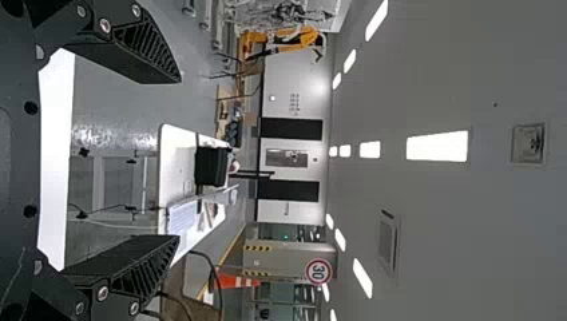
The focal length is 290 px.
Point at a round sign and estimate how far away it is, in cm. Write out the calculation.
Pixel: (317, 270)
Endpoints: (306, 271), (332, 271)
Size in pixels = 332 − 306 = 26 px
True size ≈ 45.0 cm
Depth = focal length × true size / size in pixels = 290 × 45.0 / 26 = 501.9 cm
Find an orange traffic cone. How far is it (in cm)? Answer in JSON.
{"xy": [230, 281], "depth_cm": 465.5}
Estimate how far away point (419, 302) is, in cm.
317.5
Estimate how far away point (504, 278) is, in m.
2.001
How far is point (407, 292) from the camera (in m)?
3.476
